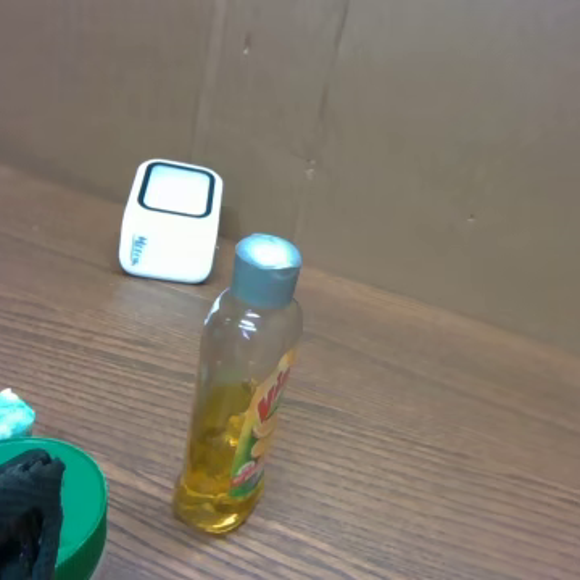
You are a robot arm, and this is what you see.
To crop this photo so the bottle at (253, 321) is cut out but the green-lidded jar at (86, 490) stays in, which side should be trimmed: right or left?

right

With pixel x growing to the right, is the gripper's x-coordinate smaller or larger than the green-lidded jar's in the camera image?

larger

